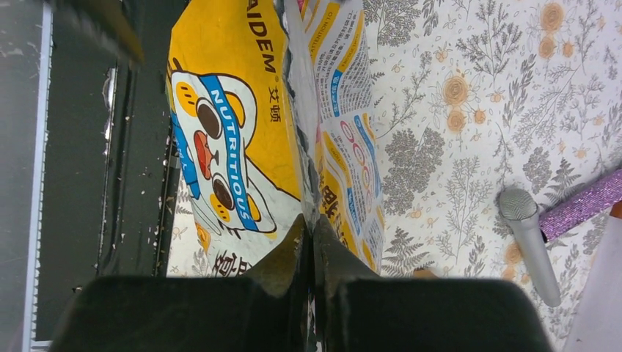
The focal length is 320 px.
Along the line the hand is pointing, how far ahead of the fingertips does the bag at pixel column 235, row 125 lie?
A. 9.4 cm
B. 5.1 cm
B
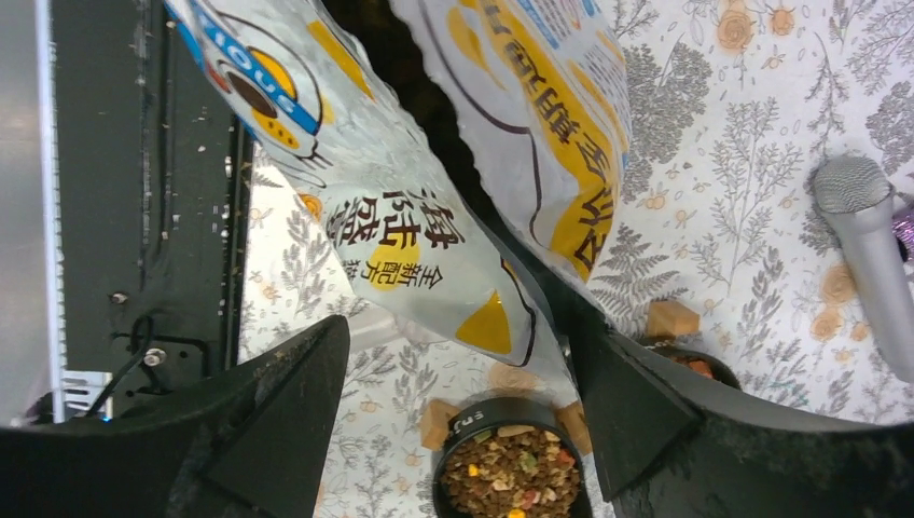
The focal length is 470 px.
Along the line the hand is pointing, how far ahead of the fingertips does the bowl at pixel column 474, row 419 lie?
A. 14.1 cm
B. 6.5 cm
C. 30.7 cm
B
